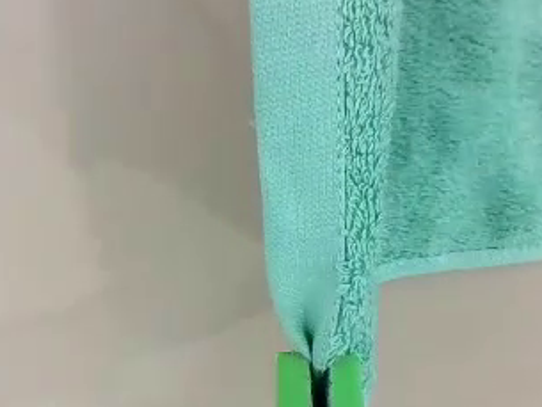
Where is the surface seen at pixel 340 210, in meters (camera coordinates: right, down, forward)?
(0.014, 0.001, 0.130)

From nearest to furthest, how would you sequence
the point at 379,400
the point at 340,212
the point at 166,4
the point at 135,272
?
the point at 340,212, the point at 166,4, the point at 135,272, the point at 379,400

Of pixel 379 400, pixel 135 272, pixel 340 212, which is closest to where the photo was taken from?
pixel 340 212

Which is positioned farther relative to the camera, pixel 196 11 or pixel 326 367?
pixel 196 11

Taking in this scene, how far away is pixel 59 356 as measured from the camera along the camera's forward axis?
245 millimetres

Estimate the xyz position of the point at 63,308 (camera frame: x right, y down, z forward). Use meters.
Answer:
(-0.080, 0.040, 0.237)

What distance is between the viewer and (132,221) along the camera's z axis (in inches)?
8.90

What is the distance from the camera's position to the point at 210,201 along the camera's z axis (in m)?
0.22

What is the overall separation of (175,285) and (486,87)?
132 millimetres

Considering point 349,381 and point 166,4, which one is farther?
point 166,4

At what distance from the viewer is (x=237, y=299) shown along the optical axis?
238mm

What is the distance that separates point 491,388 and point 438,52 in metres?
0.14

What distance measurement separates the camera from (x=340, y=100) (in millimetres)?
124

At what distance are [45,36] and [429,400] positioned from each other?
20.6cm

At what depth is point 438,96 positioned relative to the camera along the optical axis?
0.698ft

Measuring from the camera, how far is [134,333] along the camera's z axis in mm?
241

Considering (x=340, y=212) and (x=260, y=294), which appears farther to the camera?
(x=260, y=294)

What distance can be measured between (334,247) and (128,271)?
122 millimetres

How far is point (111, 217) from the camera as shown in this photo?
0.740 ft

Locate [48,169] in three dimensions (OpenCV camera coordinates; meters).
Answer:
(-0.078, -0.012, 0.219)

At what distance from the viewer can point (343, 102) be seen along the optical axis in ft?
0.41

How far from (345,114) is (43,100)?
0.416 feet
